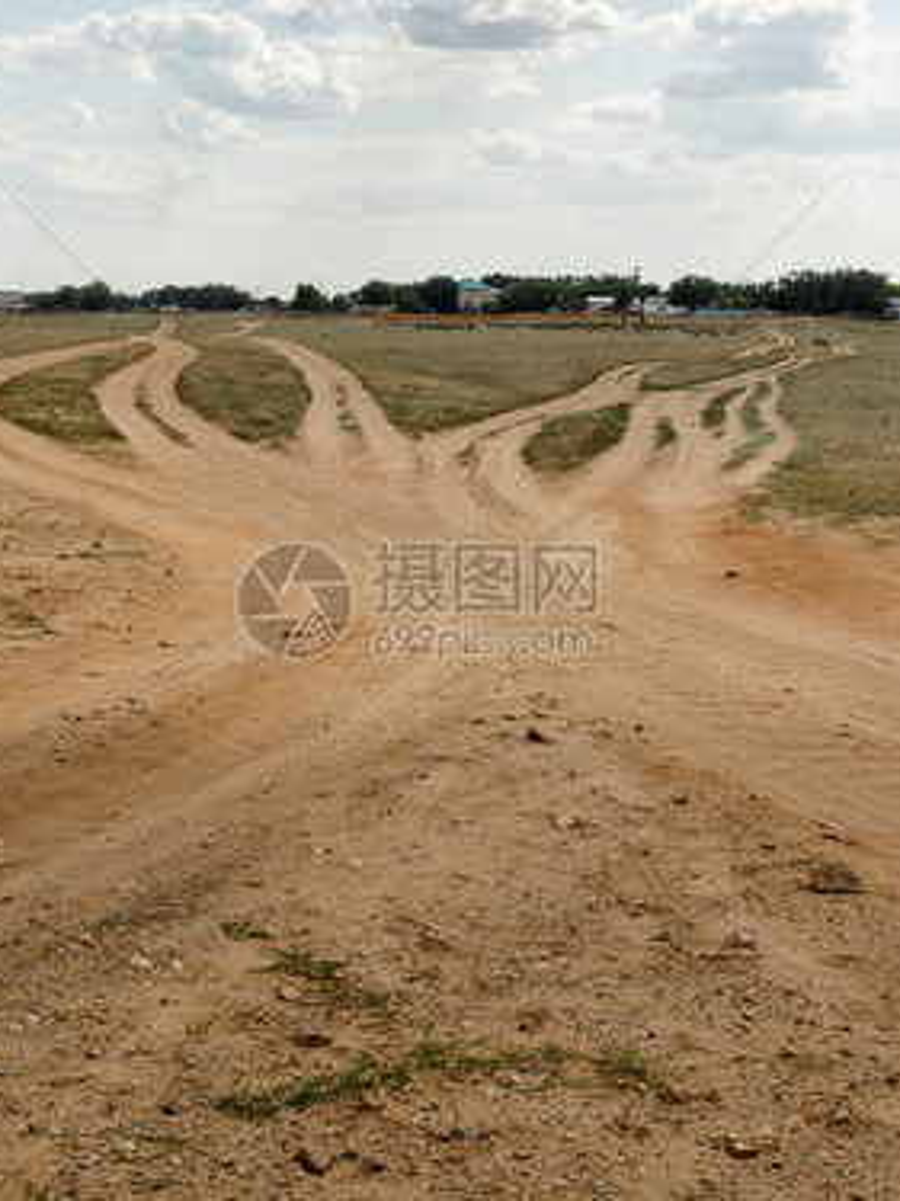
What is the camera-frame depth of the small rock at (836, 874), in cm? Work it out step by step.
Opposite edges: (809, 883), (863, 883)
Real size parallel to the image plane ≈ 33.1 cm
Size in the image = 863 - 809 = 54 px
Focal length ≈ 1310 px
Distance = focal length × real size / size in the image = 1310 × 33.1 / 54 = 803.0 cm
